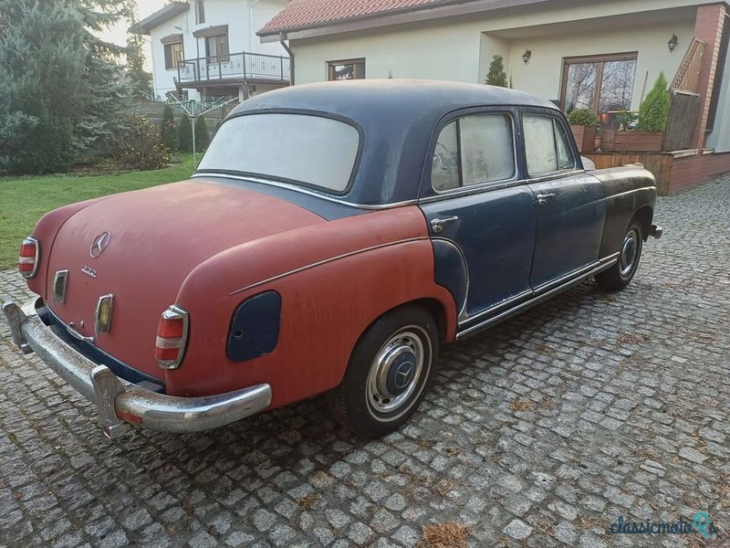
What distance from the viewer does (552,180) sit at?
12.8ft

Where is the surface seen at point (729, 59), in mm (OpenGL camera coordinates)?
(8092, 4750, -12016)

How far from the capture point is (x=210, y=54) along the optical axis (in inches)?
1126

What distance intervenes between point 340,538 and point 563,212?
2714 mm

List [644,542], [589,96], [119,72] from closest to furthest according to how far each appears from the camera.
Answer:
1. [644,542]
2. [589,96]
3. [119,72]

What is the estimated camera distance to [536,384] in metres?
3.49

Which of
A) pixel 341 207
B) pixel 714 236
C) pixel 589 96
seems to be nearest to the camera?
pixel 341 207

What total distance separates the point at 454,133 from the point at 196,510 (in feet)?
7.85

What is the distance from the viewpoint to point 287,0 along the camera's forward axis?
27.1 metres

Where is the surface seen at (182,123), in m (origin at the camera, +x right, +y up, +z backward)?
(-6.22, 5.10, -18.39)

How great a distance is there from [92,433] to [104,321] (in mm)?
891

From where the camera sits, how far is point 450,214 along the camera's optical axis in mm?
3006

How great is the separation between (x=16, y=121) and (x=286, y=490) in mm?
13847

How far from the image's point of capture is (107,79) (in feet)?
51.9

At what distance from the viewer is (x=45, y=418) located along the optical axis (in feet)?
10.2

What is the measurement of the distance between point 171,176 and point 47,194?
3.07 metres

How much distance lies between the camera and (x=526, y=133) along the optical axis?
12.3ft

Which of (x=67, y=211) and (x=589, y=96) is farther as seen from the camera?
(x=589, y=96)

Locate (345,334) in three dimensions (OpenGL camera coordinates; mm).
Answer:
(-90, -278, -2484)

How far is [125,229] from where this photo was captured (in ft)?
8.64

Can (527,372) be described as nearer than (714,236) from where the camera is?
Yes

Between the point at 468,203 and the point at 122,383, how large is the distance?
2036 millimetres

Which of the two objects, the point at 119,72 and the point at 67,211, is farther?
the point at 119,72
